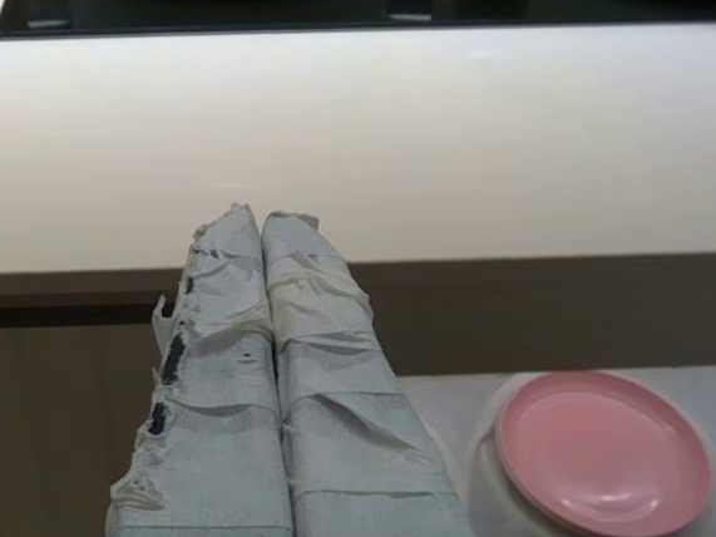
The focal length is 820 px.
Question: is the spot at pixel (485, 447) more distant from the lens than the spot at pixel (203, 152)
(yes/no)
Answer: yes

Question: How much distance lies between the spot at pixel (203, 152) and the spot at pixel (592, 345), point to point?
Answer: about 25.6 cm

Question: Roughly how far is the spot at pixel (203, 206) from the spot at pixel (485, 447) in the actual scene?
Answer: about 51.9 cm

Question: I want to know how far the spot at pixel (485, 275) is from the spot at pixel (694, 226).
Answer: about 12.1 cm

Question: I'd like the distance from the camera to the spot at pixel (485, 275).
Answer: about 45.4 cm

